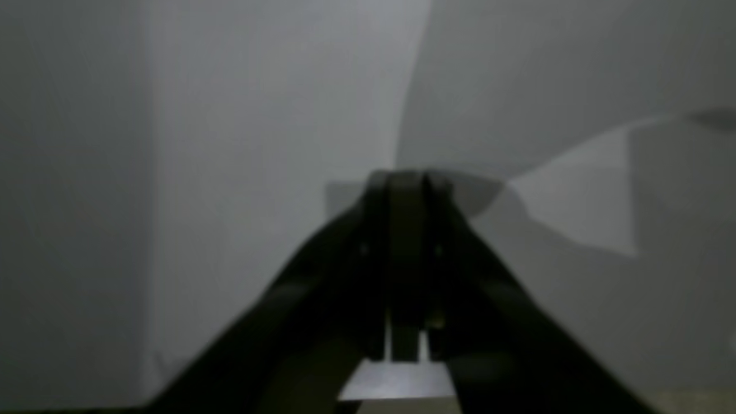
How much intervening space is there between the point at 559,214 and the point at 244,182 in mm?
101

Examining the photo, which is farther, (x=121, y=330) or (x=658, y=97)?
(x=121, y=330)

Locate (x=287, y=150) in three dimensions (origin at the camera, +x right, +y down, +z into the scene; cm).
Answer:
(-2.4, -1.7, 14.2)

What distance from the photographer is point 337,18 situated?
4.61 inches

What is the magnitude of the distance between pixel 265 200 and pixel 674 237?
12.2 centimetres

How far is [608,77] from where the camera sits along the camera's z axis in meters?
0.098

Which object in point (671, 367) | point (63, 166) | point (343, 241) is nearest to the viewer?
point (343, 241)

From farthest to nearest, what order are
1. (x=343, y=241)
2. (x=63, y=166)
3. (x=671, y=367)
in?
1. (x=63, y=166)
2. (x=671, y=367)
3. (x=343, y=241)

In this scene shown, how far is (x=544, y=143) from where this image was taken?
0.109 metres

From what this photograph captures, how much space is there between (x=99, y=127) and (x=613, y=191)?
17.1 centimetres

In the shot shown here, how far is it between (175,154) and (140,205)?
0.032 metres

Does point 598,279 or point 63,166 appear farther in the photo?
point 63,166

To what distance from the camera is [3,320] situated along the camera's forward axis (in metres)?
0.222

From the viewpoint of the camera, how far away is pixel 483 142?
0.116m

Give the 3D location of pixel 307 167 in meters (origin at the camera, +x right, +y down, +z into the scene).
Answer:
(-0.018, -0.012, 0.142)

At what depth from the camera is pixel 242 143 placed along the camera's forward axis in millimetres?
148

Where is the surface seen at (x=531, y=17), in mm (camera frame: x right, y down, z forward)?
(37, -42, 99)

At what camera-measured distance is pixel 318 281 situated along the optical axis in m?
0.078

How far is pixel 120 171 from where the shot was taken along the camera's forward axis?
0.572 feet

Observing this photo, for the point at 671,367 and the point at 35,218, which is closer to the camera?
the point at 671,367

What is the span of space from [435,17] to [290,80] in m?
0.046

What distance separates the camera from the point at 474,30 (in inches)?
4.13

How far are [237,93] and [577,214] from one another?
10.4cm
